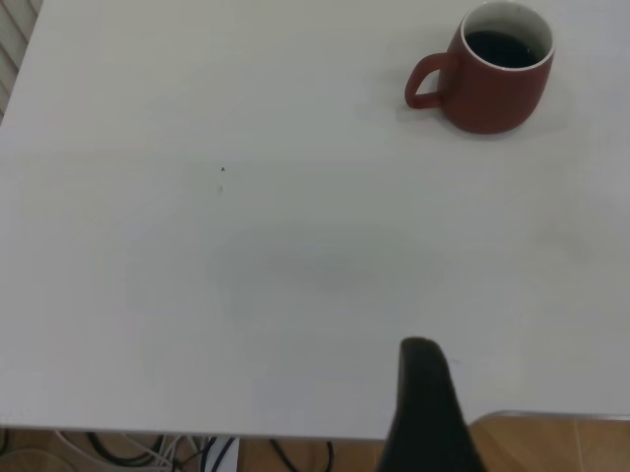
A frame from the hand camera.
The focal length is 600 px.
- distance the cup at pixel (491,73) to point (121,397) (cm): 39
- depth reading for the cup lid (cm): Not in the image.
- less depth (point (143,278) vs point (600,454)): point (143,278)
